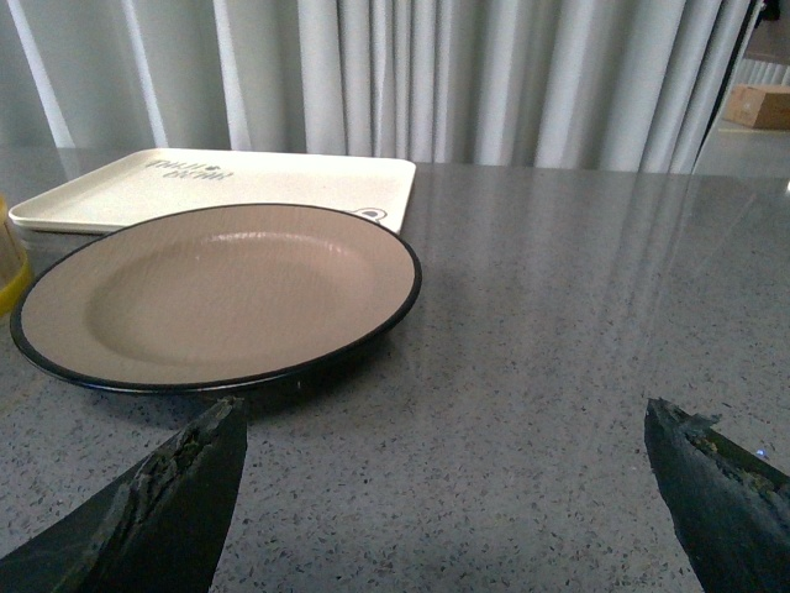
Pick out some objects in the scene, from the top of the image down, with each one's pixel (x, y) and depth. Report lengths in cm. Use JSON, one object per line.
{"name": "cream tray", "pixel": [143, 185], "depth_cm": 59.2}
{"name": "yellow cup", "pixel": [15, 269], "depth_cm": 35.1}
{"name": "brown plate", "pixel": [240, 295], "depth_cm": 32.8}

